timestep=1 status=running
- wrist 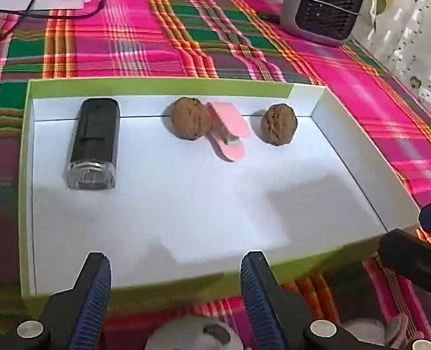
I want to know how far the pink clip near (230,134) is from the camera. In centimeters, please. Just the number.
22.9
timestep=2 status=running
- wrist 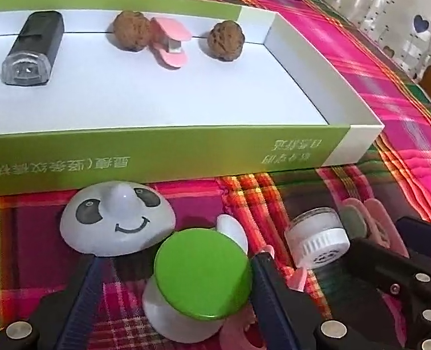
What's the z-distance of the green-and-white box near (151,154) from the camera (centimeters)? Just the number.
14.4
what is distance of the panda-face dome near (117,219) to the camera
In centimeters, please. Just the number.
12.0
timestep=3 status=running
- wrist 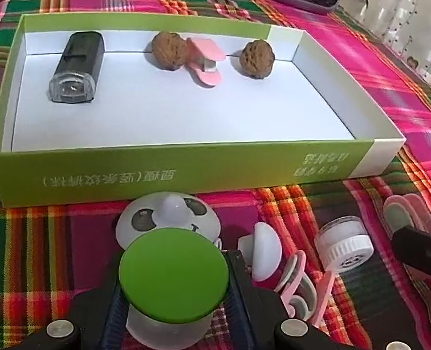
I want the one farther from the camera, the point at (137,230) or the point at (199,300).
point at (137,230)
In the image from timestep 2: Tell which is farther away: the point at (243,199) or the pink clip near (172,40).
pink clip near (172,40)
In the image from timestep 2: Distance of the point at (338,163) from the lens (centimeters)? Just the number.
21.7
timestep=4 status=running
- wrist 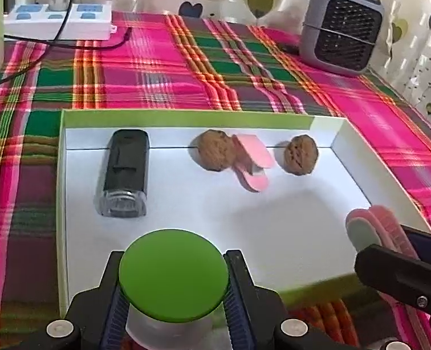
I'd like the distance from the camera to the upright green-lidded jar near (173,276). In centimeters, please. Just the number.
10.0
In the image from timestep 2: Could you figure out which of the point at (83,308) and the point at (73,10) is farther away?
point at (73,10)
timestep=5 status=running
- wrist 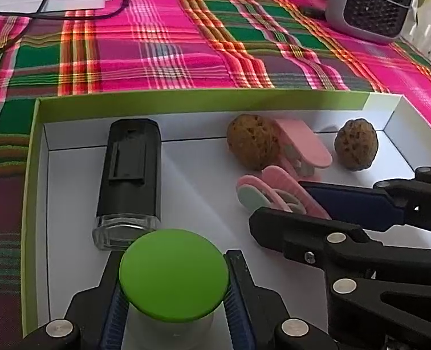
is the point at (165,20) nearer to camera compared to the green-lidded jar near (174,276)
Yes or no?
No
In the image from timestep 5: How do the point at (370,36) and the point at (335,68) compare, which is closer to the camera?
point at (335,68)
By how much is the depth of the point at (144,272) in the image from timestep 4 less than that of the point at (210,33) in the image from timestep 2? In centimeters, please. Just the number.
14.9
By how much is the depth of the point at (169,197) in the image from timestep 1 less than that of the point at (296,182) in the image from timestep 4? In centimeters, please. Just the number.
6.5
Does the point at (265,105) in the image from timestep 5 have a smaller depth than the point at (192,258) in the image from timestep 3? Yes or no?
No
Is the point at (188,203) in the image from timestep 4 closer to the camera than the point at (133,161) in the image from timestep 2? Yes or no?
No
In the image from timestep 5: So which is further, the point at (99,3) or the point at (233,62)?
point at (99,3)
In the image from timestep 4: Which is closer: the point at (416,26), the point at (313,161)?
point at (313,161)
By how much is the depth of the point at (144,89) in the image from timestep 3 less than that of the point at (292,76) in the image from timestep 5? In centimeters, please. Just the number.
4.8
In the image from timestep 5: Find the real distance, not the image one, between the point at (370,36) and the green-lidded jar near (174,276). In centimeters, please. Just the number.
42.1
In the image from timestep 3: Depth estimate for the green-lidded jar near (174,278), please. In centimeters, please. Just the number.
10.0
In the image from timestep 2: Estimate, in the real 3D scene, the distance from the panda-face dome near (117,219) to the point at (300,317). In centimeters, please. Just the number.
7.0
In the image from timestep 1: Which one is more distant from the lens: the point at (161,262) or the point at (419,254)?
point at (161,262)
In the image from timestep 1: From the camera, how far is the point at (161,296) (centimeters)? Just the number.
14.3
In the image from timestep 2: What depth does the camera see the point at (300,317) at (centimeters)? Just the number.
8.5
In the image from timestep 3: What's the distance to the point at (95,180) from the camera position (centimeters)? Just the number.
14.7
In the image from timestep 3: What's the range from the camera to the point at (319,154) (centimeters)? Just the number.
18.6
